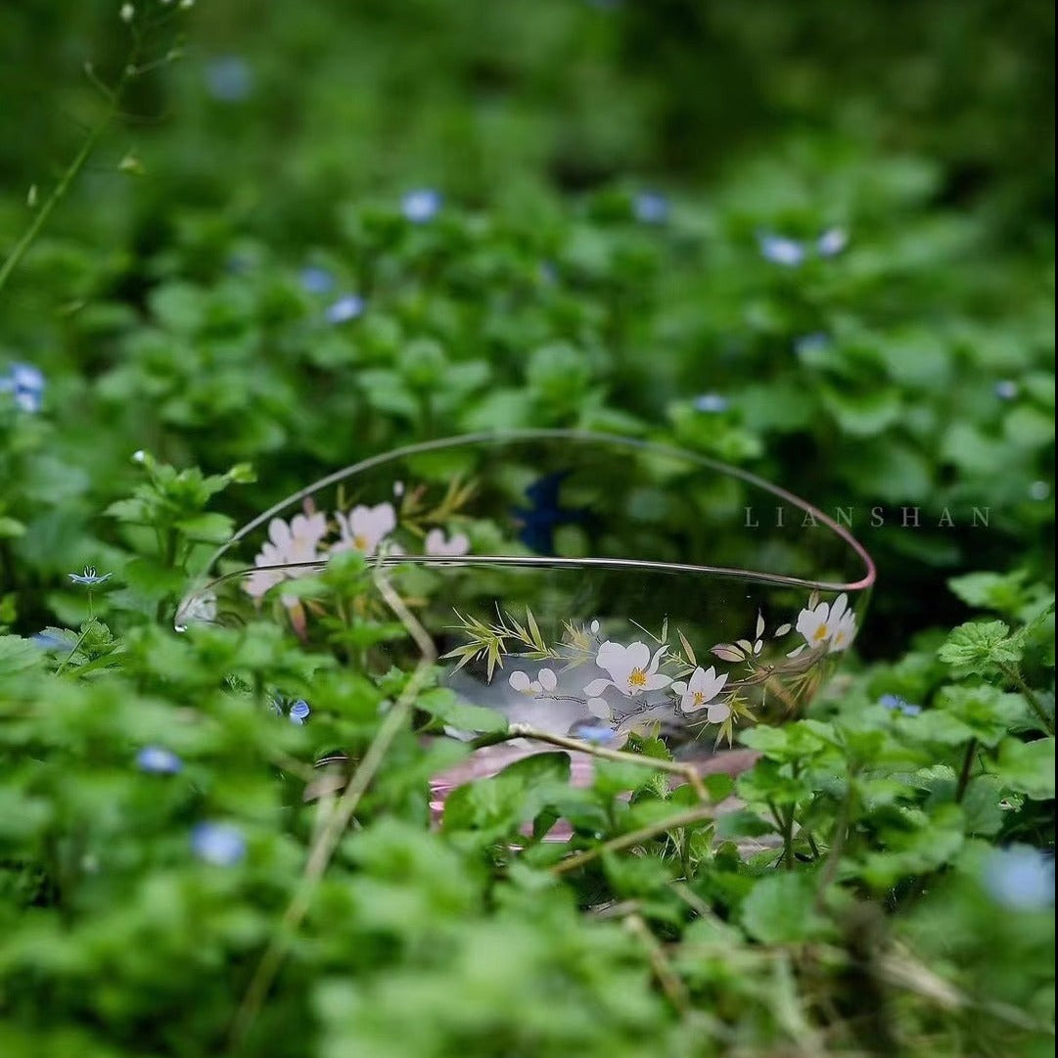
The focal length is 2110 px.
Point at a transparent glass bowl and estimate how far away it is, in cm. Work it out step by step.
Position in the image: (563, 584)
Endpoints: (219, 552), (859, 616)
Size in pixels = sqrt((859 - 219)^2 + (616 - 552)^2) = 643 px
Physical size: about 11.0 cm
Distance from the camera = focal length * physical size / size in pixels = 2110 * 11.0 / 643 = 36.1 cm
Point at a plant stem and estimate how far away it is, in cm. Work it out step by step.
Position in the image: (336, 819)
Endpoints: (234, 1047), (420, 624)
Size in pixels = sqrt((420 - 234)^2 + (1047 - 624)^2) = 462 px
Physical size: about 6.5 cm
Distance from the camera = focal length * physical size / size in pixels = 2110 * 6.5 / 462 = 29.7 cm
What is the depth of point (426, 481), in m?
0.392
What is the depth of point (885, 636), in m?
0.446
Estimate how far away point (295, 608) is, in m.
0.348
